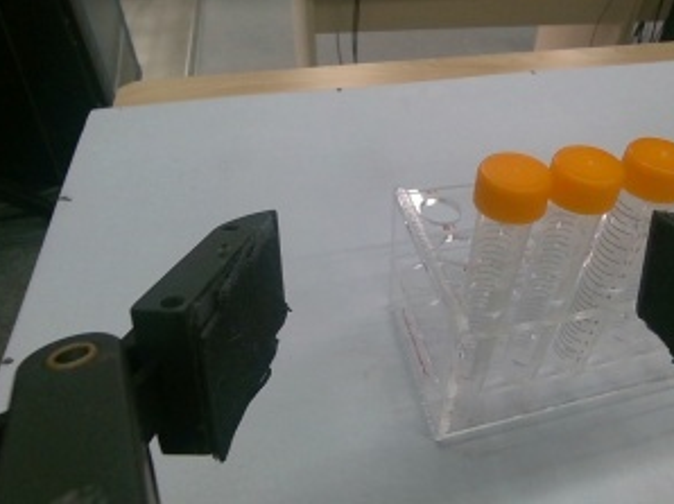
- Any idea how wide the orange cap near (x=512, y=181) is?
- It measures about 2.0 cm.
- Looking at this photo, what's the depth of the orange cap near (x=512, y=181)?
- Approximately 13.3 cm.
